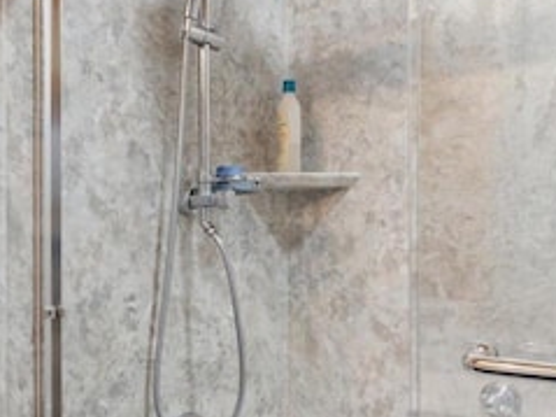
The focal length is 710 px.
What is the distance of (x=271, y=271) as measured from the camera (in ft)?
6.29

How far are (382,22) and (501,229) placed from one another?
679 millimetres

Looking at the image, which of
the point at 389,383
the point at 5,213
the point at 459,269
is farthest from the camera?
the point at 389,383

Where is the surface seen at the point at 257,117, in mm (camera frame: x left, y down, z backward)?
(63, -237, -1885)

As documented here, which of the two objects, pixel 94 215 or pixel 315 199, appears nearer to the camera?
pixel 94 215

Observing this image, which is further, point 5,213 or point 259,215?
point 259,215

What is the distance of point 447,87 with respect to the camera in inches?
59.7

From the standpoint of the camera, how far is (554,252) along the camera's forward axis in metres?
1.45

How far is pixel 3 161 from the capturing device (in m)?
1.26

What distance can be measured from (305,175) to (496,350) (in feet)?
1.88

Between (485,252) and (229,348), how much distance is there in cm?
67

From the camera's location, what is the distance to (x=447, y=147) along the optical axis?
4.94ft

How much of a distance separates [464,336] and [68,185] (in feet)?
2.86

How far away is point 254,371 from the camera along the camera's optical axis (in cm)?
185

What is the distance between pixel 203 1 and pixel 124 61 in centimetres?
29

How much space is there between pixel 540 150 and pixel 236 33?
0.80 m

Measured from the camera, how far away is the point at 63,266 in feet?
4.39

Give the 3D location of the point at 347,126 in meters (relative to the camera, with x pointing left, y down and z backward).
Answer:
(-0.18, -0.21, -1.90)

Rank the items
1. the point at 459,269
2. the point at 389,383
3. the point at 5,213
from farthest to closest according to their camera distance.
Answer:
the point at 389,383 > the point at 459,269 > the point at 5,213

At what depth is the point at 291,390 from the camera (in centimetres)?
196

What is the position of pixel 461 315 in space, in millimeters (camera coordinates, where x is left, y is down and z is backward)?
(-378, 226, -1509)

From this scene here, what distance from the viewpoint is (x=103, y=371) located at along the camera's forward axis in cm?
141

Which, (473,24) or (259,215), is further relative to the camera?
(259,215)
